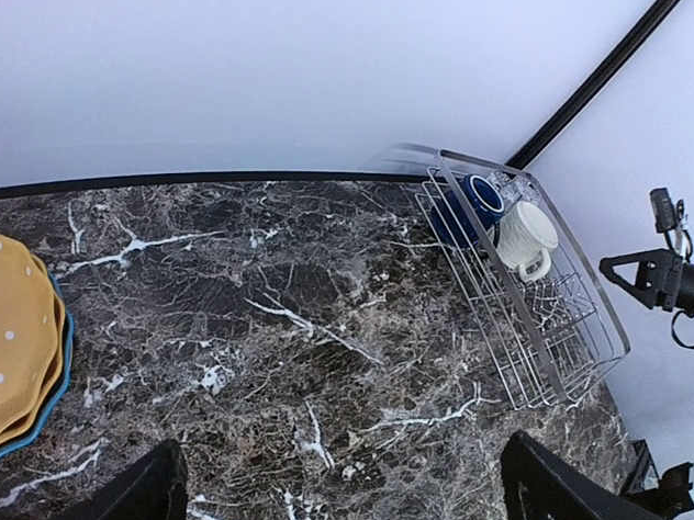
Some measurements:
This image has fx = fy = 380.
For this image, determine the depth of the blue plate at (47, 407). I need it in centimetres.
19.5 centimetres
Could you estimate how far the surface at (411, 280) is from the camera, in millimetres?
518 millimetres
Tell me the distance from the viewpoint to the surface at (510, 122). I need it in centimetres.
68.4 centimetres
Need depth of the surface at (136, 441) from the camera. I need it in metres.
0.257 metres
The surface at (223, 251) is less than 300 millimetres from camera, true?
no
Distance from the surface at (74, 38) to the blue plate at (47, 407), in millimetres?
314 millimetres
